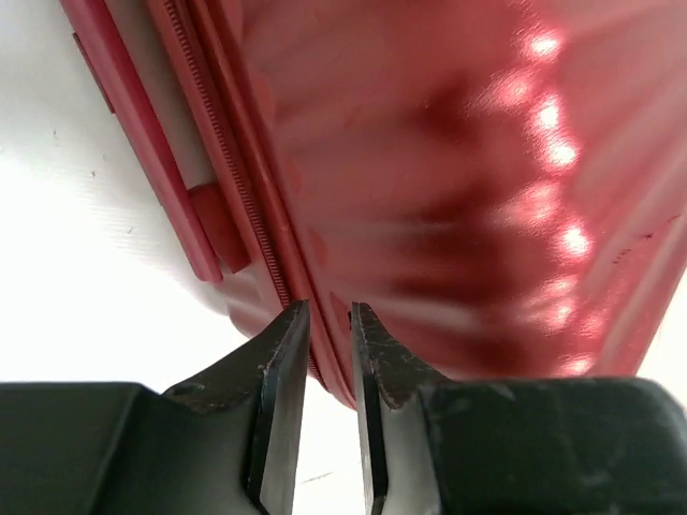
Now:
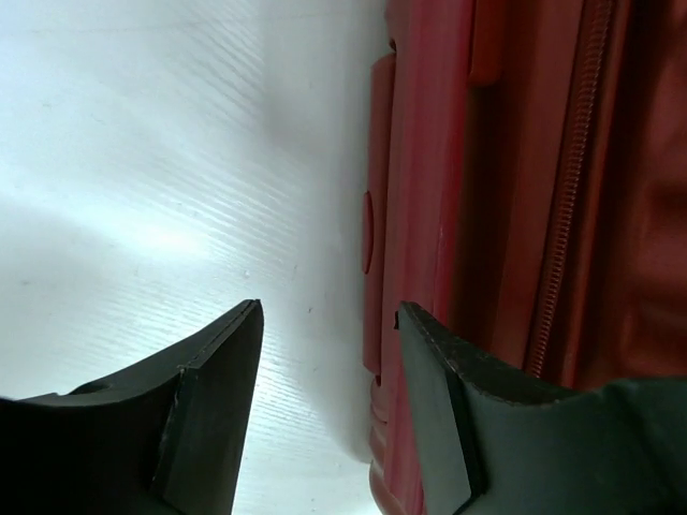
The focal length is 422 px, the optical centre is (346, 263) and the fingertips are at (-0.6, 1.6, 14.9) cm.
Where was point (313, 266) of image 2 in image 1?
[75, 129]
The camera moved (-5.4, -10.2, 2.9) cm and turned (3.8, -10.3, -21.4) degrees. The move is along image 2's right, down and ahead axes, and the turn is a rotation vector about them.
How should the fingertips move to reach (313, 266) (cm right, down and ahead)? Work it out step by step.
Match in image 1: (75, 129)
Lens distortion: small
Without the rotation = (75, 129) rotated by (-3.8, 10.3, 21.4) degrees = (229, 101)
Disparity in y = 101 - 266 = -165 px
Pixels from centre = 101 - 263 = -162 px
Depth = (focal length * move down - pixels from centre * move ahead) / disparity = (422 * (-10.2) - (-162) * 2.9) / (-165) = (-4304.4 - (-469.8)) / (-165) = -3834.6 / (-165) = 23.2 cm
Right of the camera = (x - centre x) * depth / focal length = (313 - 346) * 23.2 / 422 = -1.8 cm
Down from the camera = (y - centre y) * depth / focal length = (266 - 263) * 23.2 / 422 = 0.2 cm
Offset = (right, down, depth) - fingertips = (-1.8, 0.2, 23.2) - (-0.6, 1.6, 14.9) = (-1.2, -1.4, 8.3) cm
Between the fingers? no
